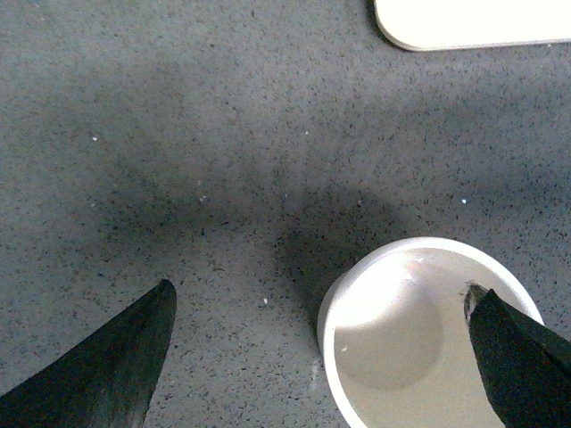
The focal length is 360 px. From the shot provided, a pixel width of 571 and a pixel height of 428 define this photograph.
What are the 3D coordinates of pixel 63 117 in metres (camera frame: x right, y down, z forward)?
(-0.162, -0.075, 0.259)

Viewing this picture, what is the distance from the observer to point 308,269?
0.229 m

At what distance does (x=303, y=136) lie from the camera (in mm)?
251

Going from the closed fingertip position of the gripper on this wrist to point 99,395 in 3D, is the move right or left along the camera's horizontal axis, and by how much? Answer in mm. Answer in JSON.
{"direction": "left", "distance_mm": 44}

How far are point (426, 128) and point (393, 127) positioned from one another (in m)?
0.024

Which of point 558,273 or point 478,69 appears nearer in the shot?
point 558,273

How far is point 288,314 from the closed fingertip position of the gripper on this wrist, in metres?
0.128

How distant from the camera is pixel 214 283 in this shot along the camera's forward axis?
0.745ft

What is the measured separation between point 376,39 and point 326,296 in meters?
0.199

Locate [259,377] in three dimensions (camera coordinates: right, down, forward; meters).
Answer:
(-0.016, 0.096, 0.215)

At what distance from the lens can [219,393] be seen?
213 millimetres

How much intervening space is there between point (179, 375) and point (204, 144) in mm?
152

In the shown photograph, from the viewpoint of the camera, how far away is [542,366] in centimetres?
7.4

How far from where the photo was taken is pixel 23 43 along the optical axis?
0.278m

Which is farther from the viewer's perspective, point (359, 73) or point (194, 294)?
point (359, 73)

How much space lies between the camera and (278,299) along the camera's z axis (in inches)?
8.87

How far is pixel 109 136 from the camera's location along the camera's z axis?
0.833ft

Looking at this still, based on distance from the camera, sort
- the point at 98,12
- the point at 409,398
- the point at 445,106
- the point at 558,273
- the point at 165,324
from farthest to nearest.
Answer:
the point at 98,12 → the point at 445,106 → the point at 558,273 → the point at 409,398 → the point at 165,324

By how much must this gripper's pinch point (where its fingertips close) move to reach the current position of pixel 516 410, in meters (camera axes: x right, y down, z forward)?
(0.045, 0.023, -0.020)

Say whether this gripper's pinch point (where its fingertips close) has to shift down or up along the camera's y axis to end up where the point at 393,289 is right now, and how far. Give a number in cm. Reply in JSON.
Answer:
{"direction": "down", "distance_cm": 2.2}

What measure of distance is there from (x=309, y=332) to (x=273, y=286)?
1.41 inches

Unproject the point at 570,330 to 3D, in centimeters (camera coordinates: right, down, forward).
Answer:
(17.8, 6.9, 22.0)

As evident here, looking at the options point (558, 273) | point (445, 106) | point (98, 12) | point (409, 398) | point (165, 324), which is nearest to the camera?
point (165, 324)

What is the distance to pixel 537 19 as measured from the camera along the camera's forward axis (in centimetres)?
27.2

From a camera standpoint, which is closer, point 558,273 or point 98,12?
point 558,273

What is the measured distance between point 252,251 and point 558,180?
21.5 centimetres

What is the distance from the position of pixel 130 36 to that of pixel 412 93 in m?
0.222
